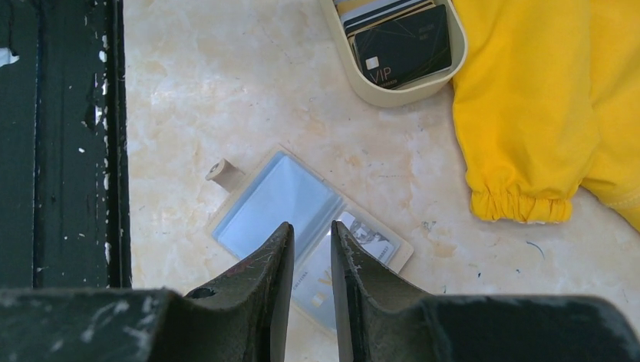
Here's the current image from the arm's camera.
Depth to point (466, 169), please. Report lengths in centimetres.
29.2cm
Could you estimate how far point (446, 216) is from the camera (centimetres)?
30.1cm
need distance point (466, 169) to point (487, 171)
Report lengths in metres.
0.018m
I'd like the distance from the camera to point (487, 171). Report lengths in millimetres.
291mm
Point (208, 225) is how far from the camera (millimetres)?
297mm
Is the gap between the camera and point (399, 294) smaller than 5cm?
no
